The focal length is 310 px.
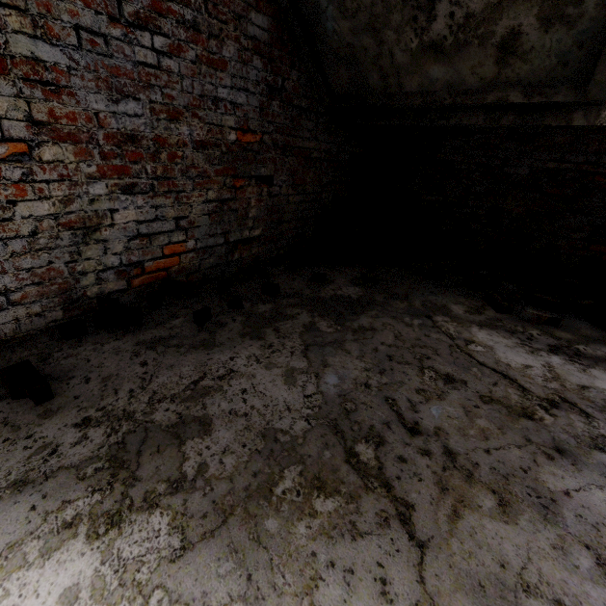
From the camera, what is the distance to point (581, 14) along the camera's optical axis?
1.90m

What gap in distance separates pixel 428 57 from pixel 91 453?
3.46m

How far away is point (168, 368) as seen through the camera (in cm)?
171

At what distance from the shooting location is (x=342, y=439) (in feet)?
4.47

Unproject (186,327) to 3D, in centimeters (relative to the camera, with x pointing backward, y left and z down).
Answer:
(-211, 80, 17)

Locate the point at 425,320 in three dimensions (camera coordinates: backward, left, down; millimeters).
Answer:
(-2461, -977, 141)

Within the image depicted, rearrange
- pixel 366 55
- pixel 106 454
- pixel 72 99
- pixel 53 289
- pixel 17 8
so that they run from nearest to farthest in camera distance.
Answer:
pixel 106 454 → pixel 17 8 → pixel 72 99 → pixel 53 289 → pixel 366 55

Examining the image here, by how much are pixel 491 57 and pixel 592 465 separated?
2.74 metres

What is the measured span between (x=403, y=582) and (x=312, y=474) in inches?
16.6

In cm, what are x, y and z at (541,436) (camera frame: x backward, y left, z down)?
(-146, -113, 64)

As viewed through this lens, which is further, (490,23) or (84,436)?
(490,23)

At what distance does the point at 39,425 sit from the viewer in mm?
1316

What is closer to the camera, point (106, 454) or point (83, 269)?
point (106, 454)

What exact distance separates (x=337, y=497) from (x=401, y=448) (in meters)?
0.38

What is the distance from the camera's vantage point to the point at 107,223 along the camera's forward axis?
2034 millimetres

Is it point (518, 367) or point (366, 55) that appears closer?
point (518, 367)

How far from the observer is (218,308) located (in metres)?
2.39

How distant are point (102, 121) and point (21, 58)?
1.30ft

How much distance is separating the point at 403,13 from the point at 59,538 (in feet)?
11.5

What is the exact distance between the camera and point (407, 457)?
1.30 meters

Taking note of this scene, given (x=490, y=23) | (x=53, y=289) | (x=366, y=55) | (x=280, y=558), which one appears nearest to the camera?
(x=280, y=558)

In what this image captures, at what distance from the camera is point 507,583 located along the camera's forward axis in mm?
930

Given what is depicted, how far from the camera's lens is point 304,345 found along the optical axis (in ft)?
6.61
